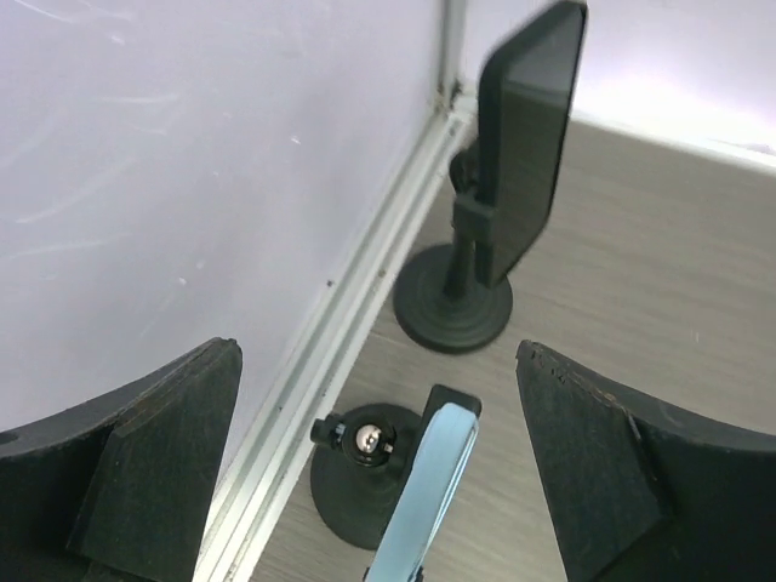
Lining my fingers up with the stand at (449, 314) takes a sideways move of 60 millimetres right.
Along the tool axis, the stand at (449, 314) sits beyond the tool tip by 183 millimetres.
